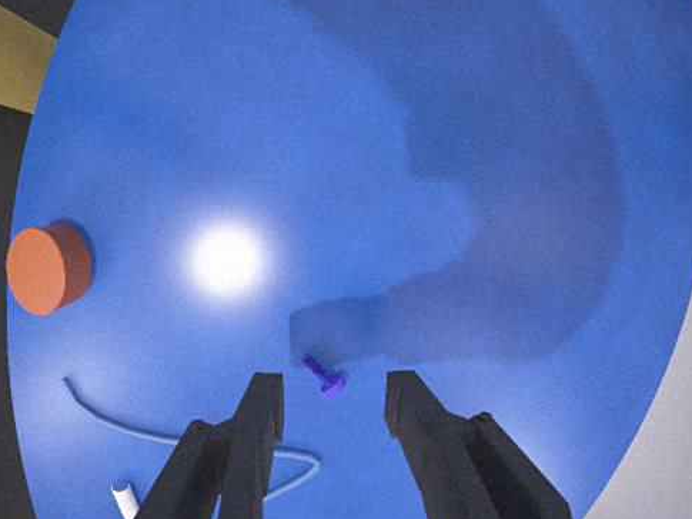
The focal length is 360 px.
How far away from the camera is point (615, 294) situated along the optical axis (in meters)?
0.210

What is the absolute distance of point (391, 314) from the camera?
0.642ft

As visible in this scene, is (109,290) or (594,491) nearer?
(109,290)

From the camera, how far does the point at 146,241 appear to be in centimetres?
17.8

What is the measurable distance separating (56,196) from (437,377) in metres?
0.256

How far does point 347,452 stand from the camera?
205mm

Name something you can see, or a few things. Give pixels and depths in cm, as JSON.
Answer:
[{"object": "cylinder", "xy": [47, 268], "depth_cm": 14.7}, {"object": "battery", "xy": [126, 499], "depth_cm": 18.4}, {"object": "bolt", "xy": [328, 379], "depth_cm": 18.7}]

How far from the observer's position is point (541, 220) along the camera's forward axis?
0.198 meters

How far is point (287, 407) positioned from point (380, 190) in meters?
0.132

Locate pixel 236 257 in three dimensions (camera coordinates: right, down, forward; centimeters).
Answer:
(-5.7, -0.1, 18.4)

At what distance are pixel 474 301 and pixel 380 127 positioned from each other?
0.109 meters

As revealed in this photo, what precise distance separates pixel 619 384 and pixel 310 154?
284 millimetres

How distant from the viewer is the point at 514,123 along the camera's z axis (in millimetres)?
189

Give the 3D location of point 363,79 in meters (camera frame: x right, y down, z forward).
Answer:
(0.011, -0.096, 0.179)

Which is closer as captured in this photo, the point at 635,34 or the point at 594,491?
the point at 635,34

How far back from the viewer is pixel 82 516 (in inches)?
7.71

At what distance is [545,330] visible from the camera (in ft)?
0.679
